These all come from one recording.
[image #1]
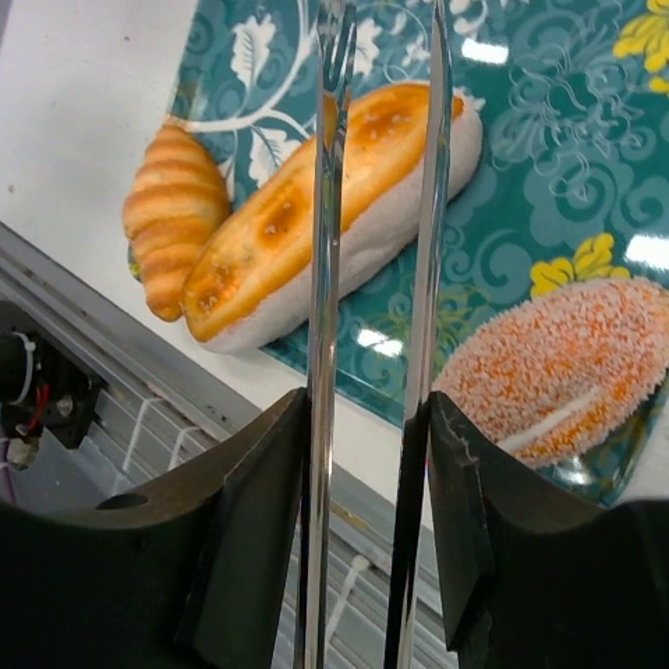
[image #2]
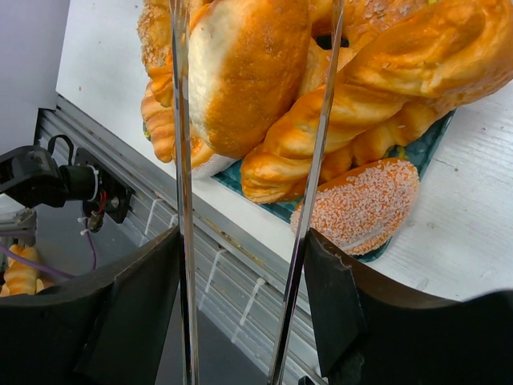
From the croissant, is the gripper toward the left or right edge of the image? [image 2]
Left.
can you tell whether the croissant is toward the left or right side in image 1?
Left.
